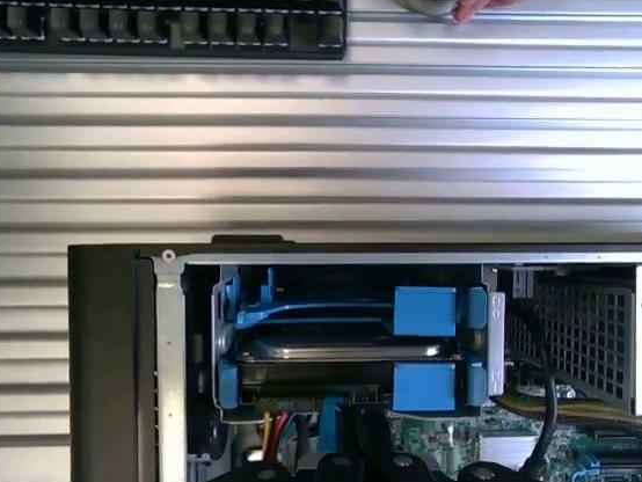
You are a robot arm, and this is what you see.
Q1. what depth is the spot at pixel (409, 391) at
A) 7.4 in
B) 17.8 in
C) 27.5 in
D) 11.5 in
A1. A

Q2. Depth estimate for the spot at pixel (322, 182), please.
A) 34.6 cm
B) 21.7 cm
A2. A

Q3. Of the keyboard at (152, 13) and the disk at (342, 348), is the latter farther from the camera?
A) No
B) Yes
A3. A

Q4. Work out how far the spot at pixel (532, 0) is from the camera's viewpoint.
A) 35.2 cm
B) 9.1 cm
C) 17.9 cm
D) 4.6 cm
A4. A

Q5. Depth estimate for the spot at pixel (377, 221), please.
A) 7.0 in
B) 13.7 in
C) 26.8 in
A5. B

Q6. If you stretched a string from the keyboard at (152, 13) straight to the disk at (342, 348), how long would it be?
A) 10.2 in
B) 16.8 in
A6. A

